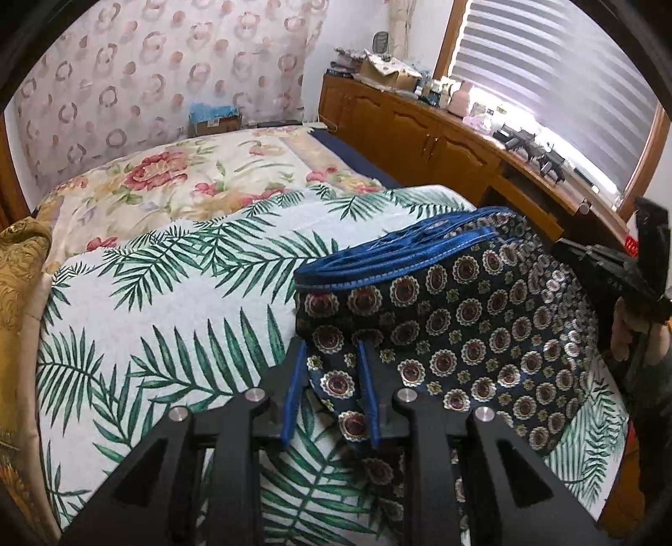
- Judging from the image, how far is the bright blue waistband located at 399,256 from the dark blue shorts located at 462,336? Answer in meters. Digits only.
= 0.068
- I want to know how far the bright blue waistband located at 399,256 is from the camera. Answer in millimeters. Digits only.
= 135
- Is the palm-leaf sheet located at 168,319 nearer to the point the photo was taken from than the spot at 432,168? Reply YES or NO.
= YES.
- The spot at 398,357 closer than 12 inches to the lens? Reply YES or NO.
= YES.
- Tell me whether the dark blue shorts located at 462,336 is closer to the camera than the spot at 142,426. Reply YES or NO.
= NO.
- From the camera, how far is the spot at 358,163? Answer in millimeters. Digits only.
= 968
